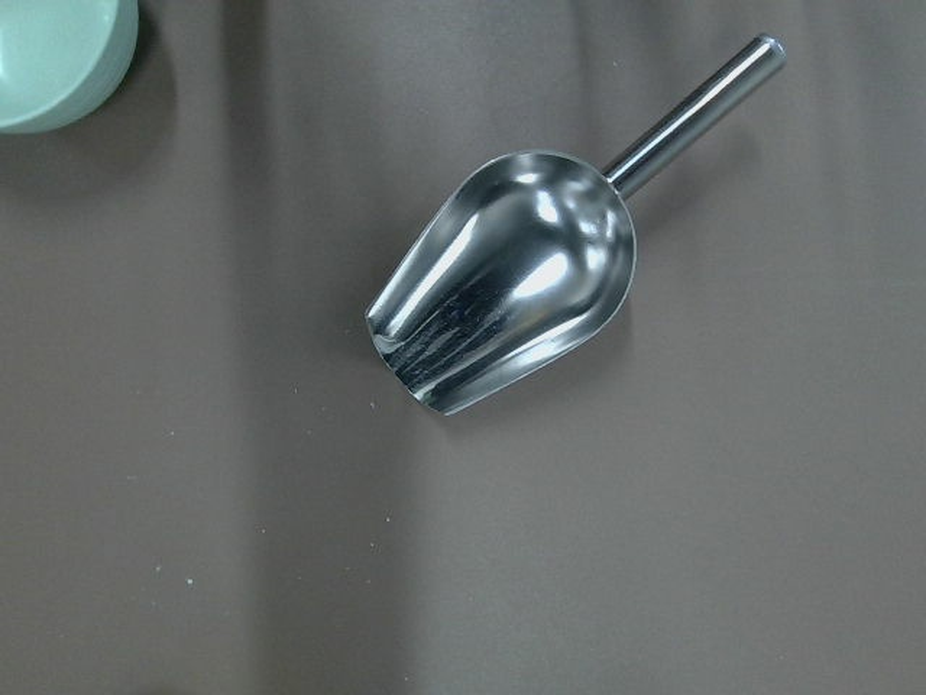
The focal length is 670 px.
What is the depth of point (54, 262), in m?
0.381
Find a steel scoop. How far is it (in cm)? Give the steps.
Position in the image: (507, 283)
Edge pixels: (403, 384), (712, 75)
Size in pixels = sqrt((712 - 403)^2 + (384 - 75)^2) = 437 px
Physical size: about 21.1 cm
Depth = focal length * physical size / size in pixels = 670 * 21.1 / 437 = 32.4 cm
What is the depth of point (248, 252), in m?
0.372
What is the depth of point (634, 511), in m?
0.353
